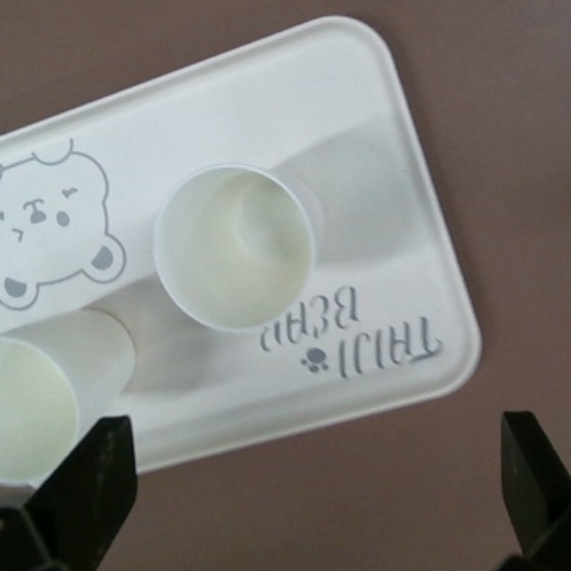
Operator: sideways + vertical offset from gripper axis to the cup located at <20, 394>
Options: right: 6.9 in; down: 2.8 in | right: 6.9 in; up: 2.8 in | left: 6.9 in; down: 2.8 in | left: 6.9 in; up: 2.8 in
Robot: left: 6.9 in; down: 2.8 in
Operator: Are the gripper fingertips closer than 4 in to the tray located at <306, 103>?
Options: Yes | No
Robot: No
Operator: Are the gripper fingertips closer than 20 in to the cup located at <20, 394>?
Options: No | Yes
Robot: Yes
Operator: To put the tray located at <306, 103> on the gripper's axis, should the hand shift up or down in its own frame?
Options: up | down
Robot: up
